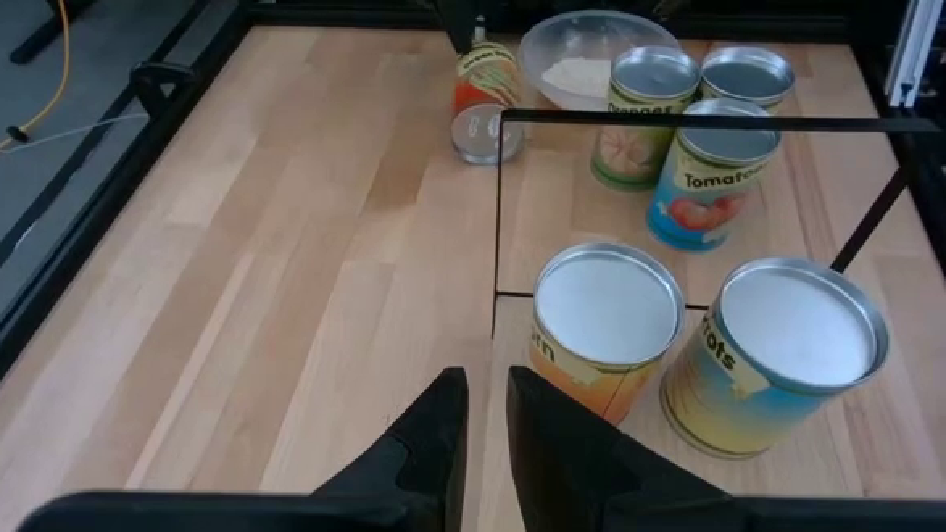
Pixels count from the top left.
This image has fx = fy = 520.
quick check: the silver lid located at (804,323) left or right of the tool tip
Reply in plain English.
The silver lid located at (804,323) lies to the gripper's right.
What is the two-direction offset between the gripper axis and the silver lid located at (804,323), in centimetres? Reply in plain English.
Aligning the claw with the silver lid located at (804,323) in the gripper frame takes 15.6 cm to the right and 3.6 cm down.
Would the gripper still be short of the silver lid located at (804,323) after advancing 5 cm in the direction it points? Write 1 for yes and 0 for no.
1
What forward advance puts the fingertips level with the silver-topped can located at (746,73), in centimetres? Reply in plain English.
The silver-topped can located at (746,73) lies ahead of the gripper tips, along the gripper axis, by 34.2 cm.
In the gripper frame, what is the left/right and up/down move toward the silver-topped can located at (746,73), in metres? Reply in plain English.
In gripper coordinates, pointing the fingers straight at the silver-topped can located at (746,73) calls for a shift of 0.232 m to the right and 0.080 m up.
